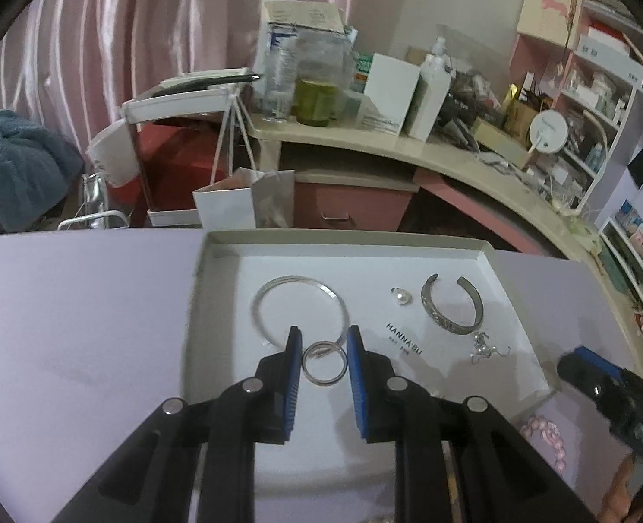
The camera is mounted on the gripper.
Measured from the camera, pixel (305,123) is 0.496m away.
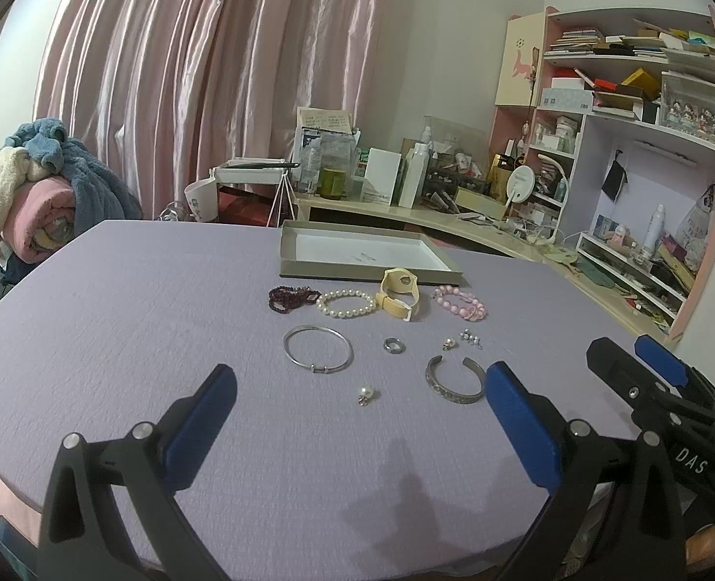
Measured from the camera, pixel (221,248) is 0.470m away.
